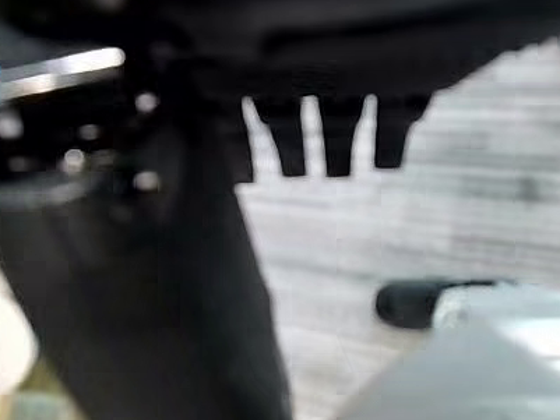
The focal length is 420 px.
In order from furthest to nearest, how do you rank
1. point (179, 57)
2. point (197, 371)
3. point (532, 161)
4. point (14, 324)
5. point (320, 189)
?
point (320, 189)
point (532, 161)
point (14, 324)
point (197, 371)
point (179, 57)

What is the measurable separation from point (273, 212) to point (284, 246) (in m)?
0.059

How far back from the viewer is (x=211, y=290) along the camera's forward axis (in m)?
0.082

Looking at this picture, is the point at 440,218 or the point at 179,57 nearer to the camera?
the point at 179,57

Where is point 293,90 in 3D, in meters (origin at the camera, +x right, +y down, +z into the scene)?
(0.003, -0.022, 0.076)

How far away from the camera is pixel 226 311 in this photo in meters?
0.086

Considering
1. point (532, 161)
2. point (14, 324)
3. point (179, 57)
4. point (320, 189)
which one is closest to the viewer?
point (179, 57)

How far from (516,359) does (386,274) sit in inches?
18.24

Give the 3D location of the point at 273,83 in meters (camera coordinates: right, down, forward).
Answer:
(-0.001, -0.022, 0.073)

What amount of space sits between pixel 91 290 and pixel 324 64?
0.054 meters

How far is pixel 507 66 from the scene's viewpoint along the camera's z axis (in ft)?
1.832

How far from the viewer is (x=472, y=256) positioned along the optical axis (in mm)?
536

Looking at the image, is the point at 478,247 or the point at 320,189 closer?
the point at 478,247

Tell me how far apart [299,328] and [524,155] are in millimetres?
398

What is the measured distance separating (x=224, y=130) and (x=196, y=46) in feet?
0.068

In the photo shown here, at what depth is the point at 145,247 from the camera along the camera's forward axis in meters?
0.074

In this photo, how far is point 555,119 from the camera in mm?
518

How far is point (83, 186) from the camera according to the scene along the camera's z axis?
0.217 feet

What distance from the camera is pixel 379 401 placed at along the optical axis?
13.0 centimetres

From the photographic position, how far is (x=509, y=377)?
123 mm

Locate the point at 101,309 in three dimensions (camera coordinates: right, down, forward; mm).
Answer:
(-30, 17, 78)

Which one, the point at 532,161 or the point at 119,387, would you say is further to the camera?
the point at 532,161
